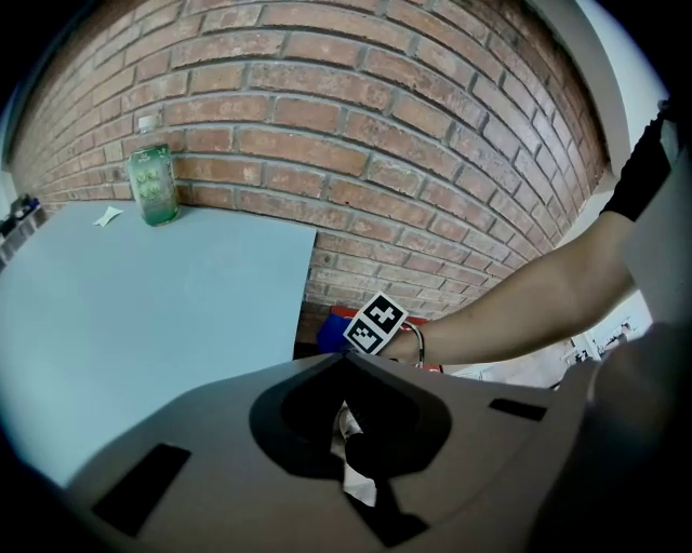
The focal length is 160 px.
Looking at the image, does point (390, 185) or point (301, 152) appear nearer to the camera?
point (301, 152)

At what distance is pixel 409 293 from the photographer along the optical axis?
0.531m

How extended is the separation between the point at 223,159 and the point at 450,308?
865 millimetres

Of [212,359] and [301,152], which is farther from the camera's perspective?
[301,152]

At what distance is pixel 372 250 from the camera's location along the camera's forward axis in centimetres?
39.9

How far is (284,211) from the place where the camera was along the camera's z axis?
12.56 inches

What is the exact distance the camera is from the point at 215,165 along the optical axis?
0.770 ft

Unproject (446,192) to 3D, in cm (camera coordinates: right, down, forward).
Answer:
(21.2, -17.5, 29.4)

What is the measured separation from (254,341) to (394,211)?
336 mm

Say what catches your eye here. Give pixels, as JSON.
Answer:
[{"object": "cloth", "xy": [329, 334]}, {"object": "green bottle", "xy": [154, 184]}]

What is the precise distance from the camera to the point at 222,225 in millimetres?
270

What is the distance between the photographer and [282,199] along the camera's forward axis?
30.1cm

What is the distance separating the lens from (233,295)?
0.609ft

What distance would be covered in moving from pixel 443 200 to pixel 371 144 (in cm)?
19.3

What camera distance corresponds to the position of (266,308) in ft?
0.619

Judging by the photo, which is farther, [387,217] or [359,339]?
[387,217]

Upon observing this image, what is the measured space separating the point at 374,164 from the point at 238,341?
1.114 feet

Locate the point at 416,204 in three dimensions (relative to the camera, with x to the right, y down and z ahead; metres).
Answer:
(0.151, -0.151, 0.316)
